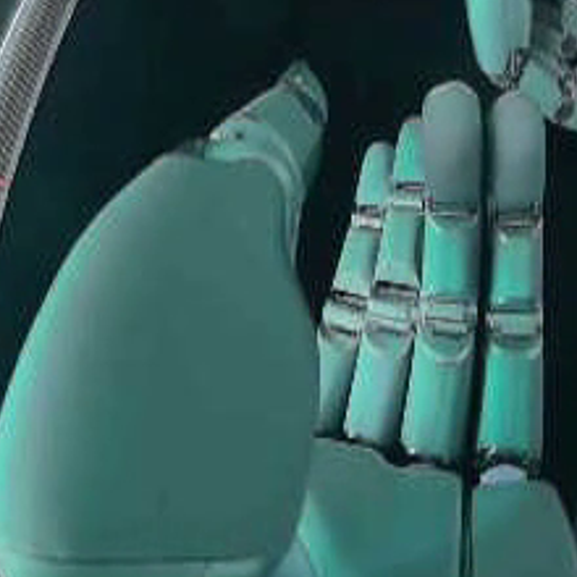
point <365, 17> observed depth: 26.4 inches.
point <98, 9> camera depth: 39.2 inches.
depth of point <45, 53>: 38.5 inches.
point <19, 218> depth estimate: 34.4 inches.
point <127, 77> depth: 33.8 inches.
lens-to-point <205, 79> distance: 30.3 inches.
